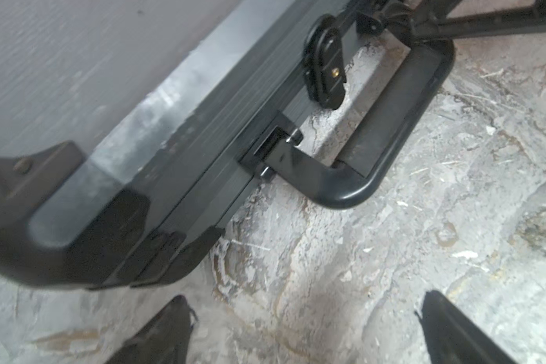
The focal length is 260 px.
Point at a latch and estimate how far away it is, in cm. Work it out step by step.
Pixel: (324, 69)
Edge pixels: (318, 21), (328, 109)
Span in pixels = √((328 − 318)² + (109 − 21)²) = 89 px
Real span ≈ 5.4 cm
Distance = focal length × real span / span in pixels = 260 × 5.4 / 89 = 15.8 cm
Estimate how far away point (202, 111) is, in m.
0.107
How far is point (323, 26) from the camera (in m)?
0.145
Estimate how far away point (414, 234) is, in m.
0.157
